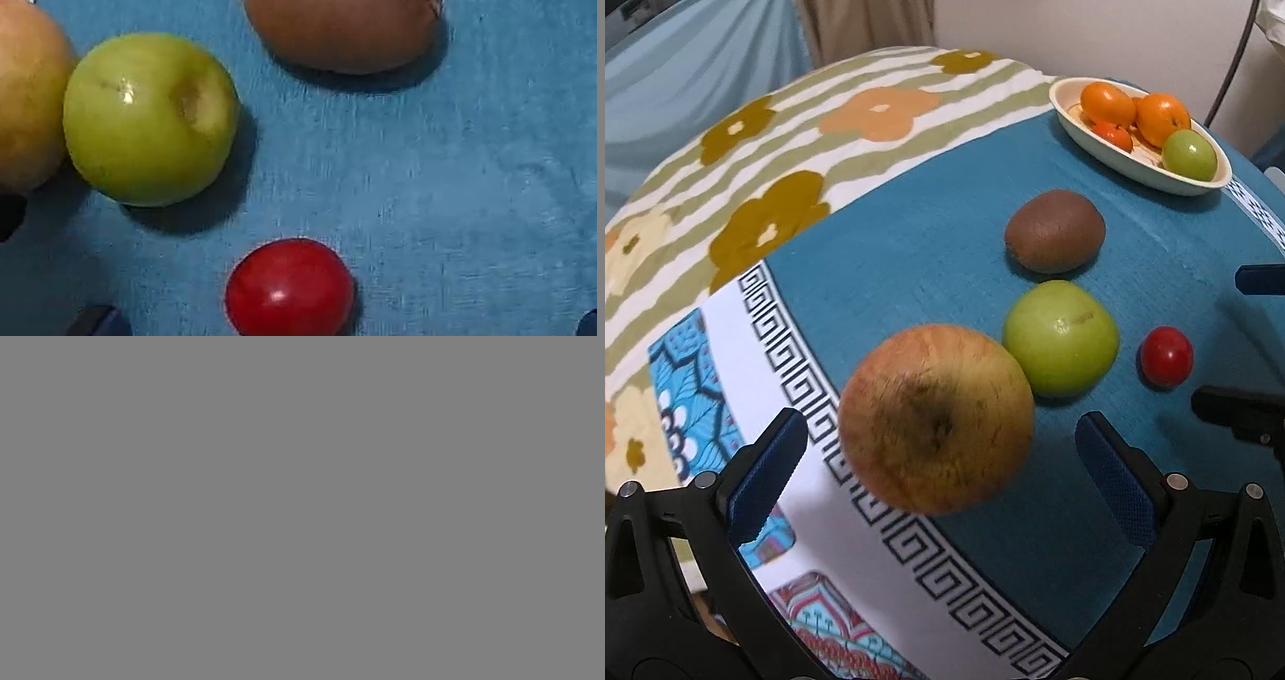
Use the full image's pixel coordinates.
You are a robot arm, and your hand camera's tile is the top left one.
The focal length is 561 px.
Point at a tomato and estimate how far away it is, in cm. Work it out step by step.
Location: (290, 297)
Endpoints: (239, 335), (344, 263)
Span in pixels = √((344 − 239)² + (335 − 263)²) = 127 px
Real span ≈ 3.3 cm
Distance = focal length × real span / span in pixels = 561 × 3.3 / 127 = 14.6 cm
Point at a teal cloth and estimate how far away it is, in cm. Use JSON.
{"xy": [531, 220], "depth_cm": 16.0}
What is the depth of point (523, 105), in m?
0.176
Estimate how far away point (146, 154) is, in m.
0.142
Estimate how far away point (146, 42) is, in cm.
15.0
